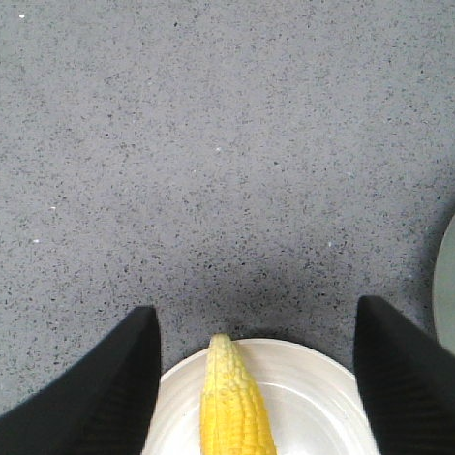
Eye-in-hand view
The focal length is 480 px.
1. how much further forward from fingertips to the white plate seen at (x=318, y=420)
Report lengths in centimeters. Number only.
15
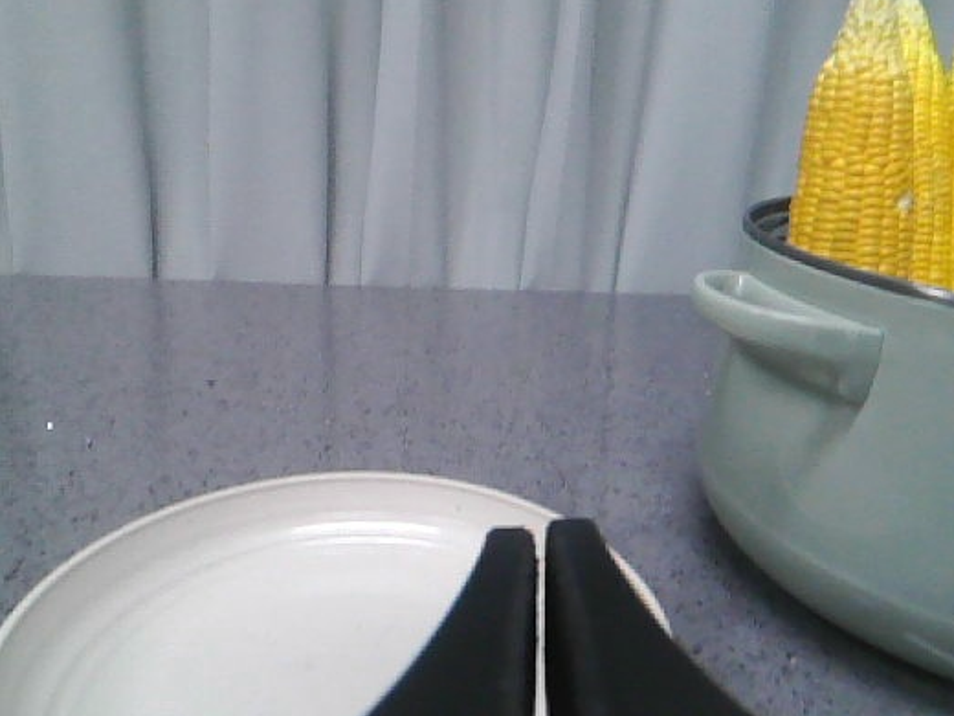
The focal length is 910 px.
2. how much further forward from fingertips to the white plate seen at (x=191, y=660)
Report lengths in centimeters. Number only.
13
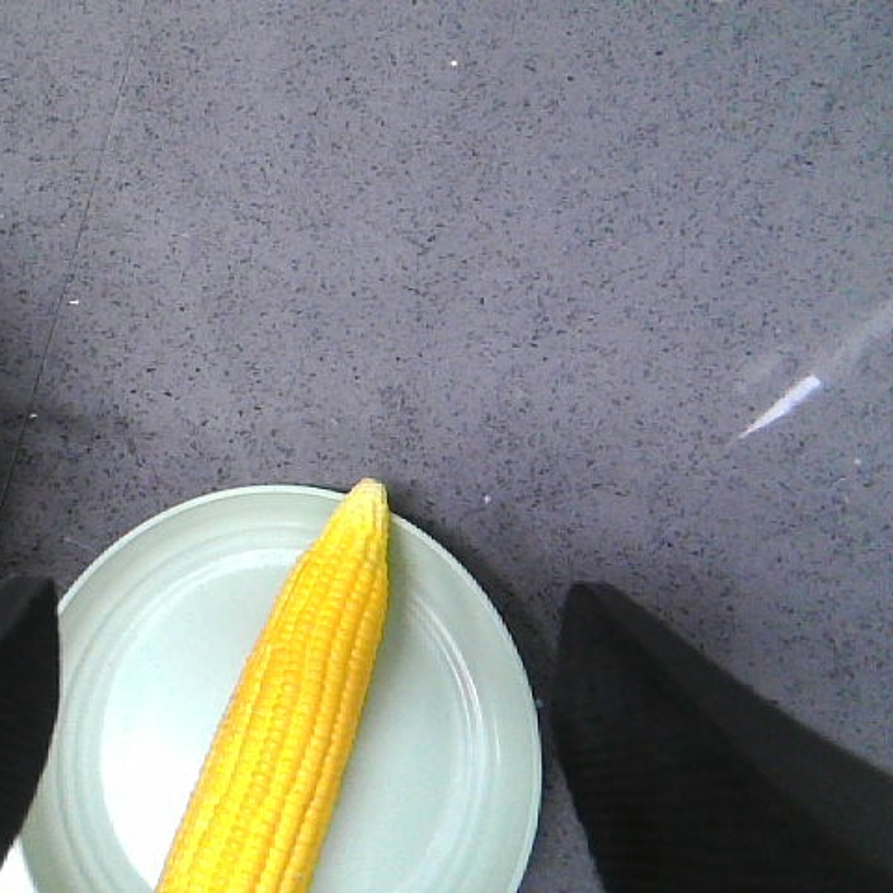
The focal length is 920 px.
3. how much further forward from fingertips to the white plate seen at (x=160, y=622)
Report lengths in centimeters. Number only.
22
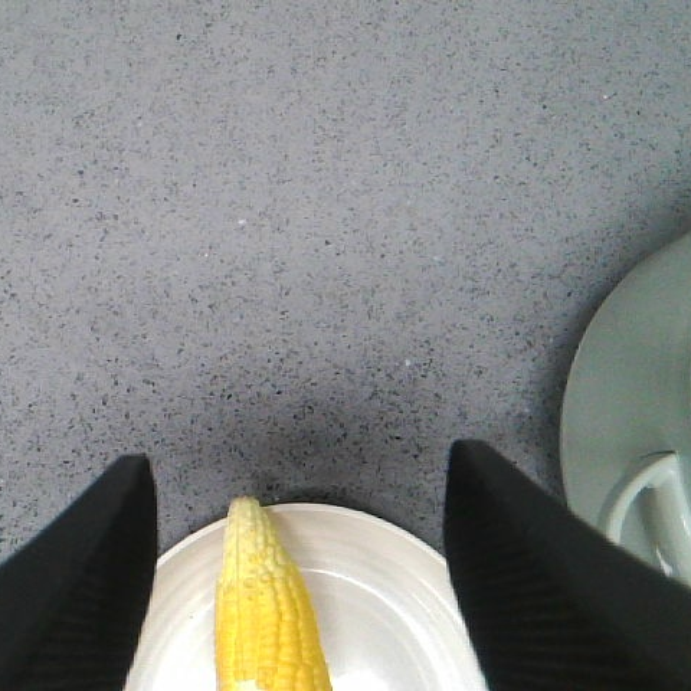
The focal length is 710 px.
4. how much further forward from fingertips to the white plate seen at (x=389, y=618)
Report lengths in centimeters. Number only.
15
